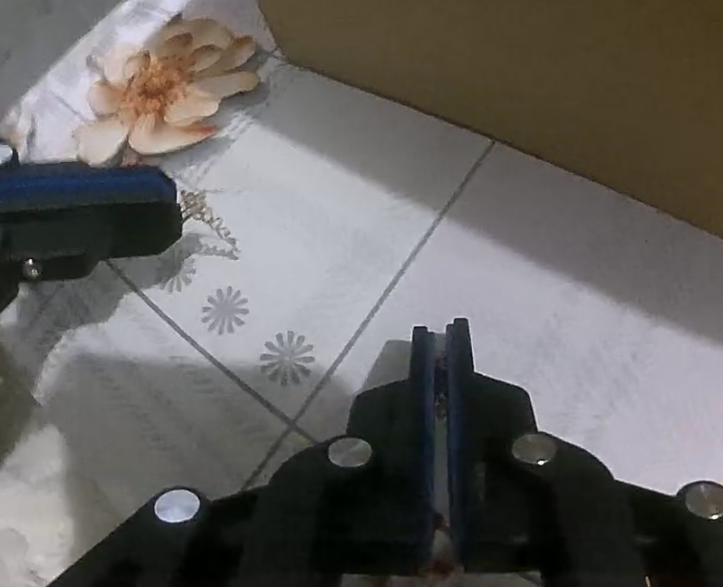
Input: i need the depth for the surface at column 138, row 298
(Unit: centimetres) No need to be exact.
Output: 17
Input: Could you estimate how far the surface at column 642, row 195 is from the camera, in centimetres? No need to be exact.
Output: 13
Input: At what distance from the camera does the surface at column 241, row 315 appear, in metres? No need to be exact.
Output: 0.15
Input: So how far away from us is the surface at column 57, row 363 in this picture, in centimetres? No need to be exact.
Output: 16
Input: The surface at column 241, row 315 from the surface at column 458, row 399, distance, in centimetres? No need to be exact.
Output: 8
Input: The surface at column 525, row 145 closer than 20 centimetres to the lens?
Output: Yes.
